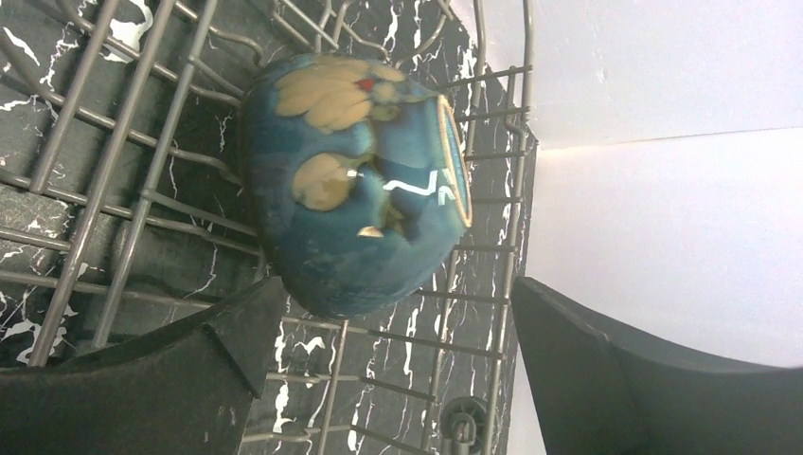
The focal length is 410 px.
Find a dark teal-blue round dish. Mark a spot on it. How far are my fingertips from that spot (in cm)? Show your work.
Where the fingertips would meet: pixel (397, 284), depth ≈ 14.9 cm
Dark teal-blue round dish: pixel (355, 175), depth ≈ 12.7 cm
Forward = object depth - fingertip depth = 12.7 - 14.9 = -2.2 cm
Right of the fingertips ≈ -1.3 cm
Down from the fingertips ≈ -3.6 cm
Distance = √(forward² + right² + down²) = √((-2.2)² + (-1.3)² + (-3.6)²) = 4.4 cm
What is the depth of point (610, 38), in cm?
40.2
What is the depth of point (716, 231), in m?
0.51
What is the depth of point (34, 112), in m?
0.13
